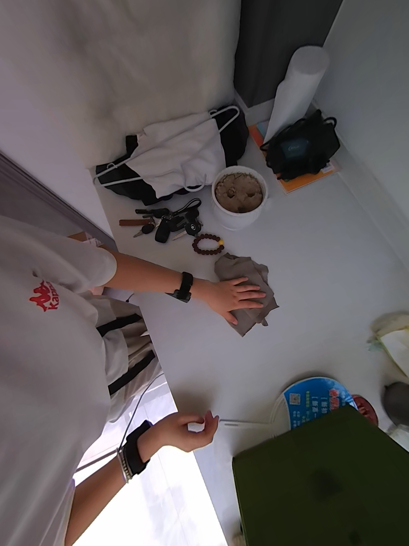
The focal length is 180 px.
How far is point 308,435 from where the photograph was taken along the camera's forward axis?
1.317 feet

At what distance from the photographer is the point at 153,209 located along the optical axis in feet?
1.720

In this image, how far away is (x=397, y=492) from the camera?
0.872 feet

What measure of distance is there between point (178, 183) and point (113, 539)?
2.063 meters

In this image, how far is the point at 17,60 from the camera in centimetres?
32.0

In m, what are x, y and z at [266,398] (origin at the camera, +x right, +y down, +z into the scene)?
(0.148, 0.297, 0.428)

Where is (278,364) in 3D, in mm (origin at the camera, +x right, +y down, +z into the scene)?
(189, 231, 459)

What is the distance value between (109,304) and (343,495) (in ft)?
2.112

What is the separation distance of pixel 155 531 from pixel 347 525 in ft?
4.903

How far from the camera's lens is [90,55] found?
0.326 meters

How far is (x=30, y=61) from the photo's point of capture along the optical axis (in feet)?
1.052

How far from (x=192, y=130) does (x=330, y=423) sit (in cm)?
79.8

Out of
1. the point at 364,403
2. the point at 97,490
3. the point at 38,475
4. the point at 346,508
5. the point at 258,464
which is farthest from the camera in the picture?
the point at 364,403

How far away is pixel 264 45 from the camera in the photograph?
0.432 m

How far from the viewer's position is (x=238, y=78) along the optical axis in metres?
0.509

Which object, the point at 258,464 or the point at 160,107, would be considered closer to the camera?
the point at 258,464

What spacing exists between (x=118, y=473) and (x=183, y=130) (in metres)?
0.796

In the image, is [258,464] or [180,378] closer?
[258,464]

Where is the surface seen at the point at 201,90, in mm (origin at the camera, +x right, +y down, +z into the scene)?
(-9, -484, 479)

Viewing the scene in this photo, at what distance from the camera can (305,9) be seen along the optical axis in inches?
15.60

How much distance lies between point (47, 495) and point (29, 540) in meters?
0.029

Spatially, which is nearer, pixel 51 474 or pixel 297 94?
pixel 51 474

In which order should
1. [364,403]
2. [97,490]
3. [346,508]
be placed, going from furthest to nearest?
[364,403], [97,490], [346,508]
